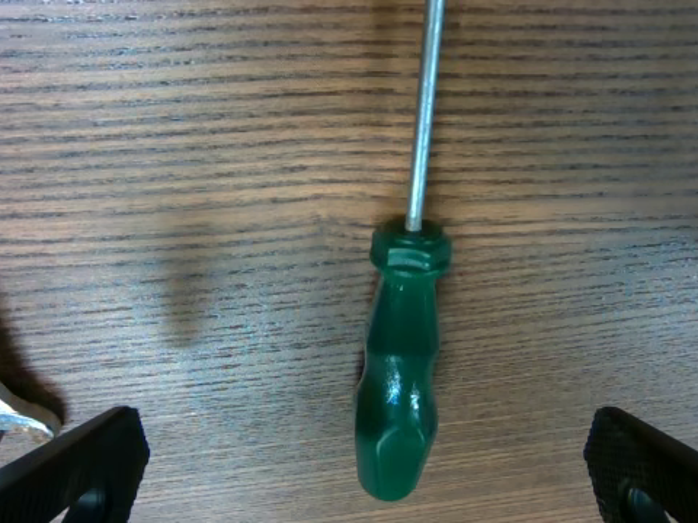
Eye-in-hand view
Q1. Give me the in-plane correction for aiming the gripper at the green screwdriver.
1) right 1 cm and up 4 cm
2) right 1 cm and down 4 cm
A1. 1

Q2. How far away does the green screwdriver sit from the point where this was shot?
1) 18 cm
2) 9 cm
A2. 2

